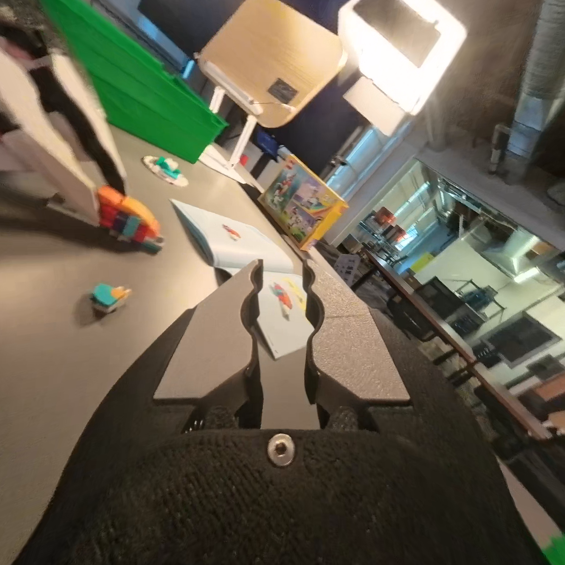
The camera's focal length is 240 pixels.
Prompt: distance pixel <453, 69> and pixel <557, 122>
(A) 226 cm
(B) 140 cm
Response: (B)

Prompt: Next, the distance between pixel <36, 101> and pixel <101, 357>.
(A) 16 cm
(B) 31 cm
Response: (A)

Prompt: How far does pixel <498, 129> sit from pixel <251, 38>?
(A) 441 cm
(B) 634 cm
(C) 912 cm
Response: (A)

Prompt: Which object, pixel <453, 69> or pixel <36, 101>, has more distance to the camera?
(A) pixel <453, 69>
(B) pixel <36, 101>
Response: (A)

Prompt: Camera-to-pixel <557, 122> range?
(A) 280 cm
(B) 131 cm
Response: (A)

